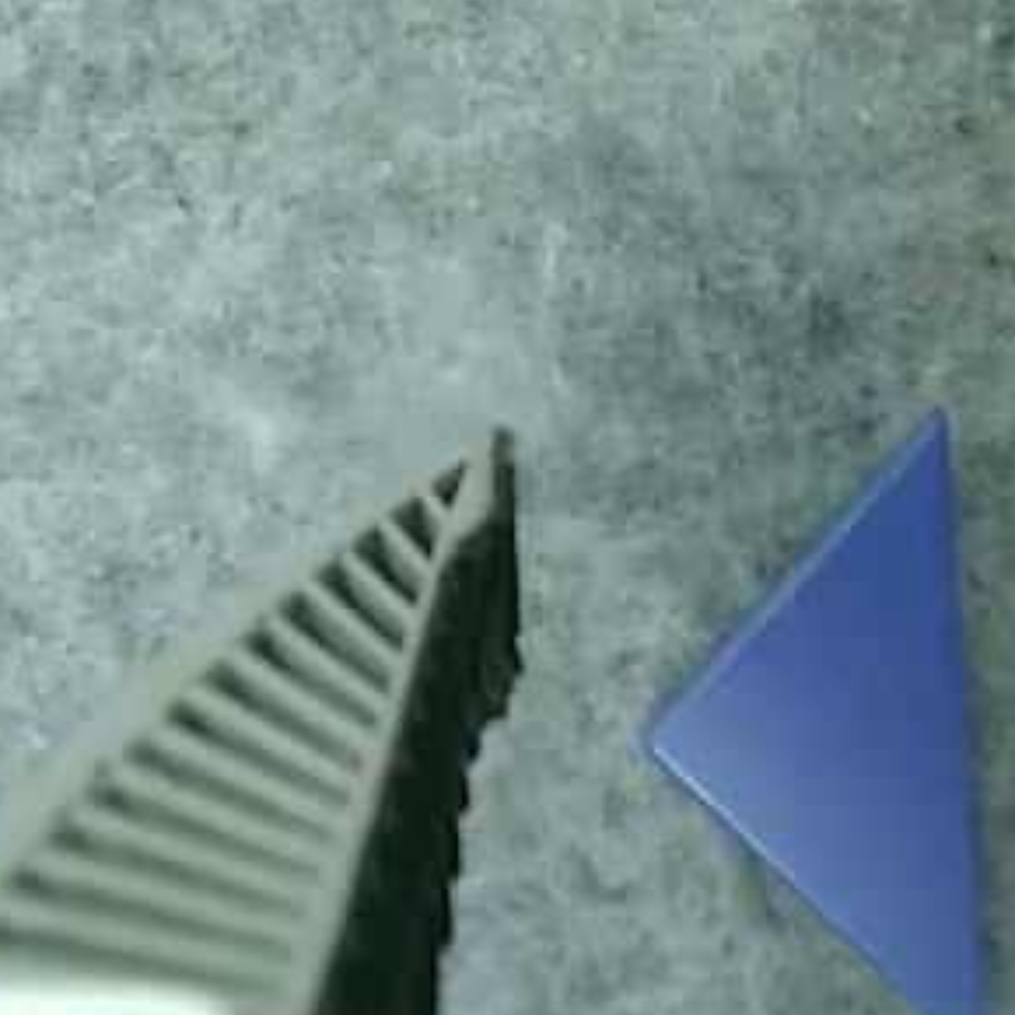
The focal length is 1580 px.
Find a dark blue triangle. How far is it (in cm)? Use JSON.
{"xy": [817, 729], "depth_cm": 16.5}
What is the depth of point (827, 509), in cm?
17.6
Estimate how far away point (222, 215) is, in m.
0.178
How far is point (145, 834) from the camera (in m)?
0.083
